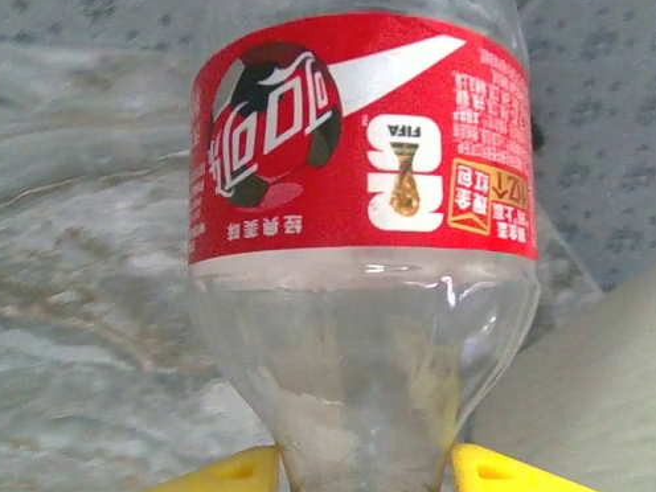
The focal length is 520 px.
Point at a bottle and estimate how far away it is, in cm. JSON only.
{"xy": [364, 285], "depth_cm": 6.5}
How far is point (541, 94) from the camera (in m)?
0.749
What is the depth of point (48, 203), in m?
0.328
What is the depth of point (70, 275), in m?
0.312
